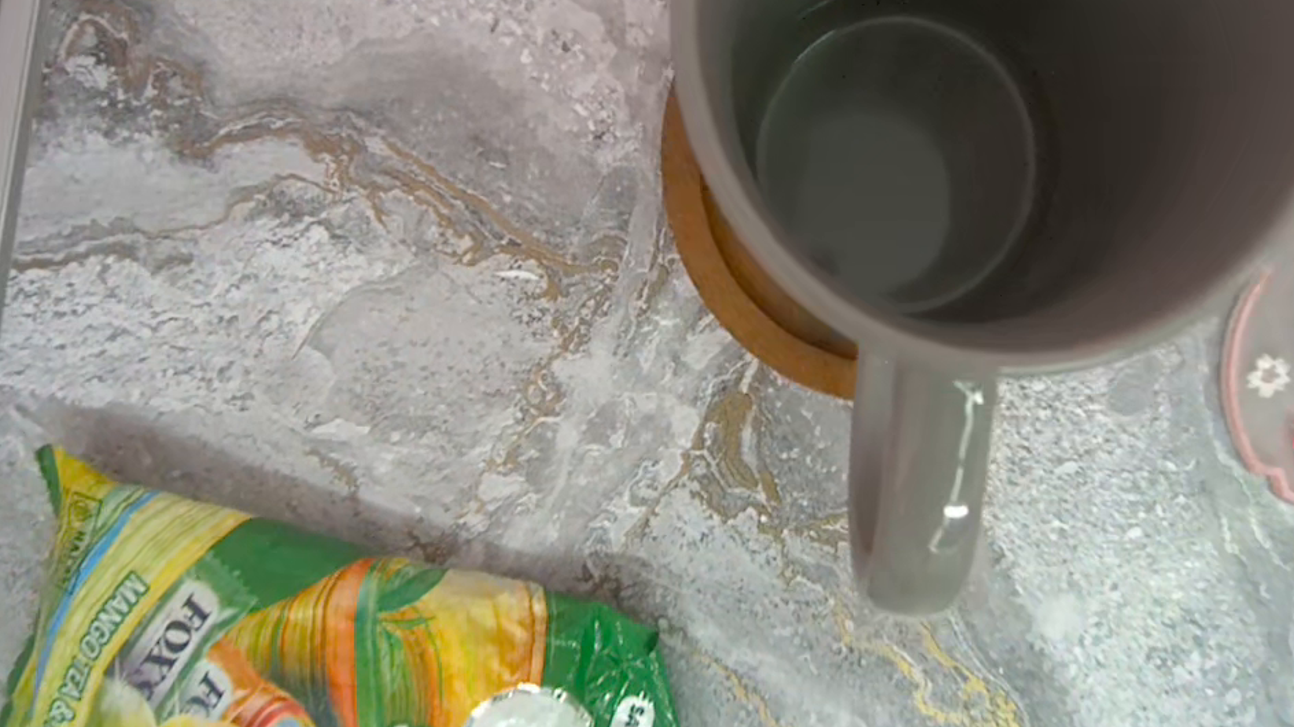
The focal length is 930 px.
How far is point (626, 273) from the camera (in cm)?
23.1
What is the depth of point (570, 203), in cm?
23.1
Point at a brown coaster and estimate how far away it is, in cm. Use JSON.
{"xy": [770, 324], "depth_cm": 22.0}
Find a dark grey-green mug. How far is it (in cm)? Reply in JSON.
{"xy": [935, 26], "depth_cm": 21.9}
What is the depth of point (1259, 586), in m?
0.229
